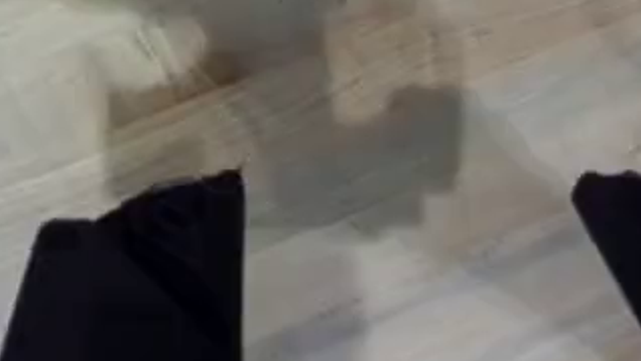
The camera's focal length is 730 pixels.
### camera to the spot at <462, 198> distance pls
It's about 422 millimeters away.

### What's the camera depth reading for the spot at <138, 69>?
Roughly 372 millimeters.

### In this picture, how far from the camera is the spot at <561, 267>?
That's 442 millimeters.

### Say which is nearer to the lens: the spot at <377, 283> or the spot at <89, 25>.
It's the spot at <89, 25>.

### How far apart, point to point, are the spot at <138, 69> and the spot at <377, 283>?
Approximately 177 millimeters.

### Check whether the distance from the camera to the spot at <547, 101> exceeds 800 millimeters. Reply YES or NO.
NO

### Let me check the distance from the spot at <561, 267> to the spot at <547, 101>.
Somewhere around 96 millimeters.

### what is distance of the spot at <504, 251> to the camera
Maybe 433 millimeters.

